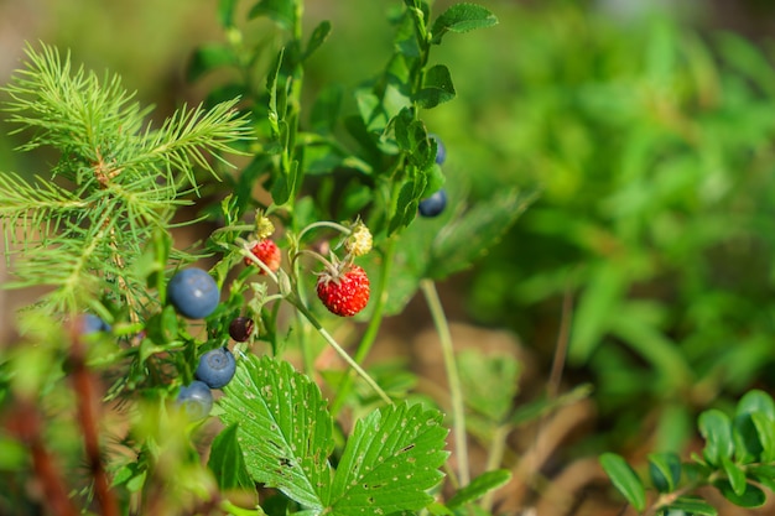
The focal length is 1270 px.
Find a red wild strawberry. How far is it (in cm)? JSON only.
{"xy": [344, 290], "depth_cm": 25.2}
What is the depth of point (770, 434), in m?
0.28
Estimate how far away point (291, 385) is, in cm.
25.5
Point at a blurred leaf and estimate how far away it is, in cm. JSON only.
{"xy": [474, 233], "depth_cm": 32.4}
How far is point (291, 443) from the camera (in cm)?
25.6
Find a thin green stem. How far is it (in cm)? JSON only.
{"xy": [450, 378], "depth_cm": 33.1}
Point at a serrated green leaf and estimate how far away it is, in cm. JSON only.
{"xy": [281, 428], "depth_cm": 25.6}
